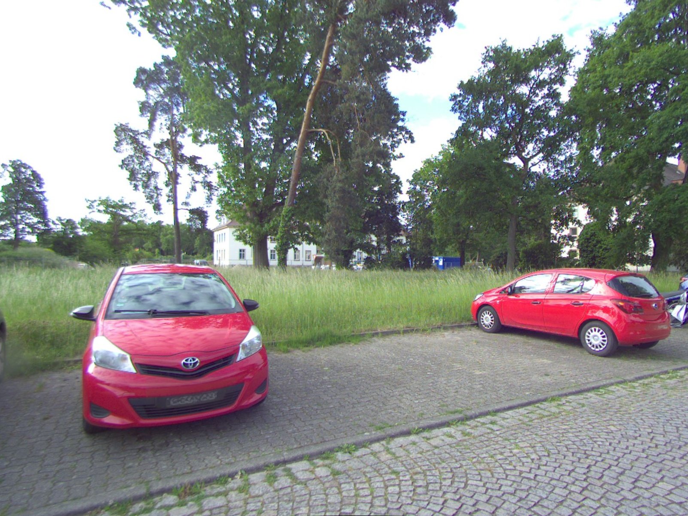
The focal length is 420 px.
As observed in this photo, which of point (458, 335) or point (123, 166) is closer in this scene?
point (458, 335)

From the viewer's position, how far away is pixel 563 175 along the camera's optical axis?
2956cm

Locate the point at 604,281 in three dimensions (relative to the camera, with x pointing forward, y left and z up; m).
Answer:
(7.31, -4.61, -0.41)

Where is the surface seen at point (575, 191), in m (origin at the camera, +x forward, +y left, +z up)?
(27.29, -15.26, 4.17)

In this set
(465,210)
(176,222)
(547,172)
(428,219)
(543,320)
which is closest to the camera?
(543,320)

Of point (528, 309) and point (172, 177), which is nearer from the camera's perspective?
point (528, 309)

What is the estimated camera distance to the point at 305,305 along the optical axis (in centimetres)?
909

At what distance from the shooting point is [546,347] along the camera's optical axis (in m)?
7.80

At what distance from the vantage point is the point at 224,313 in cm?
460

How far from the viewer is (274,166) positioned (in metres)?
28.3

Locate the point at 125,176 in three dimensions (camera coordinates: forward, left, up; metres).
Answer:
(43.07, 21.66, 7.82)

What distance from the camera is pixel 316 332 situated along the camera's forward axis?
27.3 feet

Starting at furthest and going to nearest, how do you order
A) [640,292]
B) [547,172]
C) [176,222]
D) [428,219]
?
[428,219]
[176,222]
[547,172]
[640,292]

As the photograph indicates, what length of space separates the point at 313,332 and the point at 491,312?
4.06 meters

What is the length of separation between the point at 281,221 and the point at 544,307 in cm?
2150

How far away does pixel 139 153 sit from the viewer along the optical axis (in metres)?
44.5

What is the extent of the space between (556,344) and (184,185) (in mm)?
42931

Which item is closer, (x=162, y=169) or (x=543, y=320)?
(x=543, y=320)

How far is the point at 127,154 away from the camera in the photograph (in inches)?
1711

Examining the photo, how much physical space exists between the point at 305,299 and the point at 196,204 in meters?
35.7

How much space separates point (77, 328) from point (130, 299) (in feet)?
7.73

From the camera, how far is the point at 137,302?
5.65 metres

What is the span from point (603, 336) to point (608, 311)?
0.43 m
